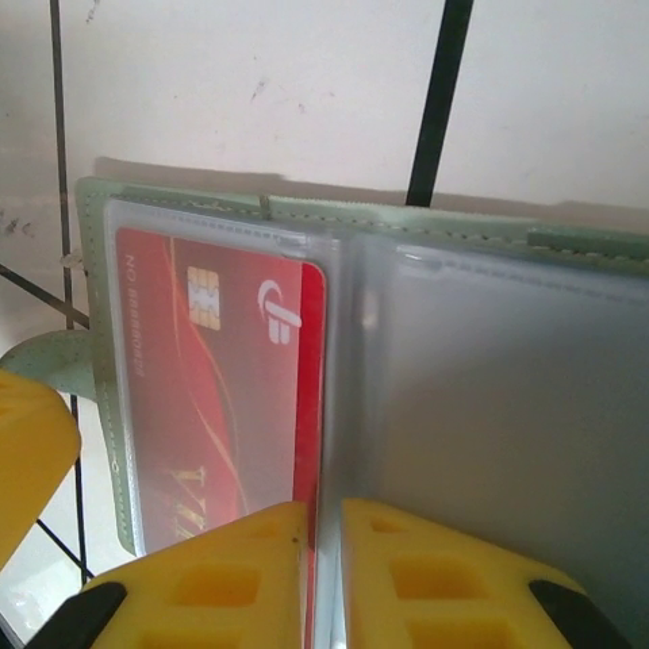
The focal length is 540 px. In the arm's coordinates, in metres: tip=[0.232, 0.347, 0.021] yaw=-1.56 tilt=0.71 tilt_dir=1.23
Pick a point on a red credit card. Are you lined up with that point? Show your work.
Red credit card: pixel (225, 323)
Where the gripper would land if lowered vertically: (327, 525)
Offset right in the image ~ -0.021 m
Offset up in the image ~ 0.034 m
Image right, in the arm's axes = (cos(yaw), sin(yaw)) = (cos(-1.56), sin(-1.56)) = (0.011, -1.000)
Image up, in the arm's axes = (-sin(yaw), cos(yaw)) = (1.000, 0.011)
Move = offset right * image right + offset up * image up = -0.021 * (0.011, -1.000) + 0.034 * (1.000, 0.011) = (0.034, 0.021) m
Goal = tip + move = (0.232, 0.347) + (0.034, 0.021) = (0.266, 0.368) m
Distance to move = sqrt(0.034**2 + 0.021**2) = 0.040 m
Lined up (within 0.02 m)? 0.040 >= 0.02, so no
